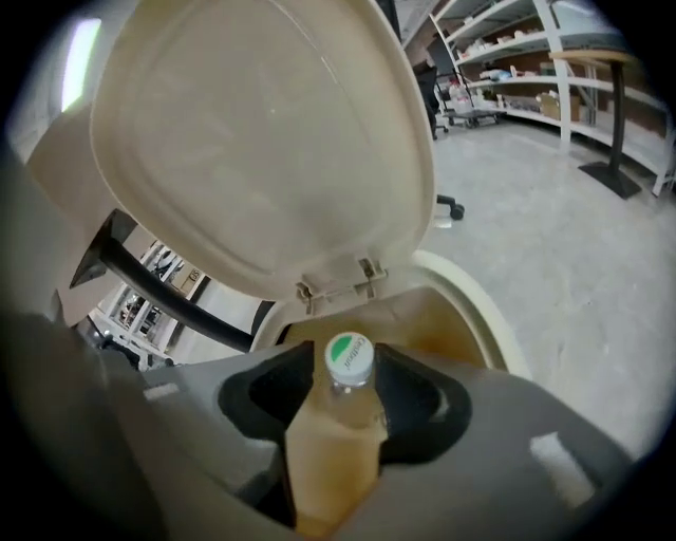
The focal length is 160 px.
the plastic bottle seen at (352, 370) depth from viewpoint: 7.8 cm.
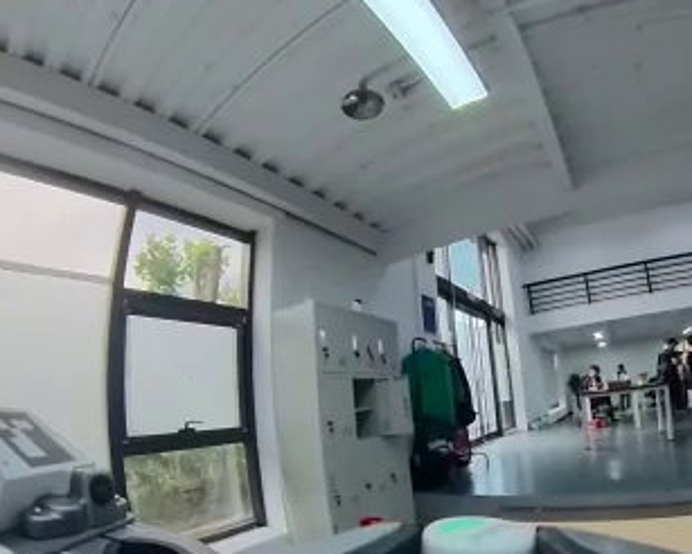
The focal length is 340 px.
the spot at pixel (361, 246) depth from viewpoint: 337.5 cm.
